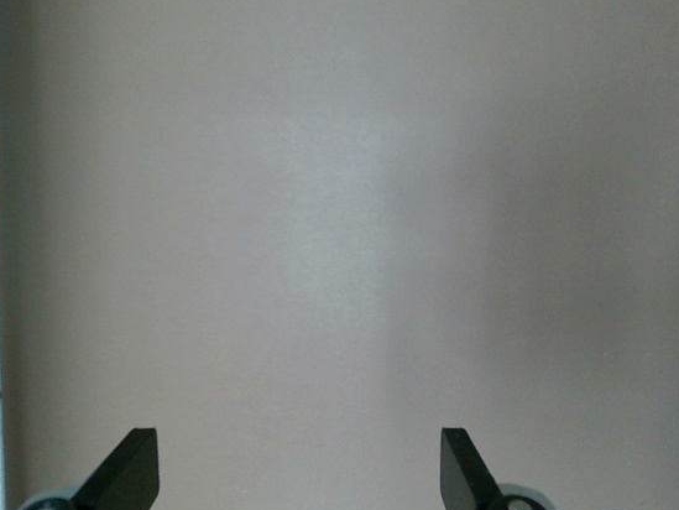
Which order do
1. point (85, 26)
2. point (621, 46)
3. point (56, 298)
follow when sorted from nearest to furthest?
point (621, 46) → point (85, 26) → point (56, 298)

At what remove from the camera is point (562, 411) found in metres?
0.431

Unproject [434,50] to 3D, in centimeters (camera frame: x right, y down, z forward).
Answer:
(8.2, -17.6, 41.2)

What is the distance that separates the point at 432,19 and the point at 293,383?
352mm

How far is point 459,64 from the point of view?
410 mm

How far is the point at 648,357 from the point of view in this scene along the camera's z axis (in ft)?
1.362

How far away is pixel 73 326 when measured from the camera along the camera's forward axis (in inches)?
19.26

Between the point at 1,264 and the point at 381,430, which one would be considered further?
the point at 1,264

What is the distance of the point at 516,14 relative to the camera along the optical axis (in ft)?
1.312

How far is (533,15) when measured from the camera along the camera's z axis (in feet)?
1.307

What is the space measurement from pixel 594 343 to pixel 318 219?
0.267m

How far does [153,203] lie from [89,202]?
0.069m

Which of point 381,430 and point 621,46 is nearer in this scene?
point 621,46

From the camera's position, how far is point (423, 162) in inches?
16.67

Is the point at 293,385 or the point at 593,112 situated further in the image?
the point at 293,385

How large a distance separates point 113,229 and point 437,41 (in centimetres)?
35.2

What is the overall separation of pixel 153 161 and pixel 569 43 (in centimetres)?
38.4

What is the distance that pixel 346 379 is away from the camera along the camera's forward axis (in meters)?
0.455

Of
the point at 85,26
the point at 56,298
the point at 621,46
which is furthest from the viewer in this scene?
the point at 56,298

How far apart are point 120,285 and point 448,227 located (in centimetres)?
32.5

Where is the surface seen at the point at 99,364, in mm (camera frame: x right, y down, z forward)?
(-249, 114, 490)

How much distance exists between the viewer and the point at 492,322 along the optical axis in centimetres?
43.0

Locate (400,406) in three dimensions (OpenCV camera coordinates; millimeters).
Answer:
(57, 143, 451)
